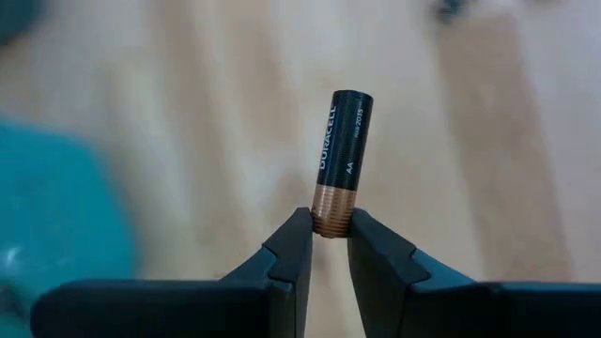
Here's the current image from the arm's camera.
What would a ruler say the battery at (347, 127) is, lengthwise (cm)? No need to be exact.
Roughly 5 cm at its longest.

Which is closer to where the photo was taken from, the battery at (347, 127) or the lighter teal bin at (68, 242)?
I'd say the battery.

